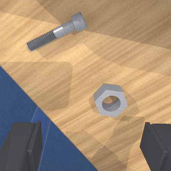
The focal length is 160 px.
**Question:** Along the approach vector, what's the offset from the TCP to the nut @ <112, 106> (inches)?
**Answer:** 0.6 in

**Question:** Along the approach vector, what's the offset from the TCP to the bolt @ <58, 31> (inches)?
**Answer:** 0.6 in

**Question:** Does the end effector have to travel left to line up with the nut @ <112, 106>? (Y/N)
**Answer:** N

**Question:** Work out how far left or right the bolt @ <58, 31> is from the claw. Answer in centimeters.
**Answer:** Left 2.0 cm

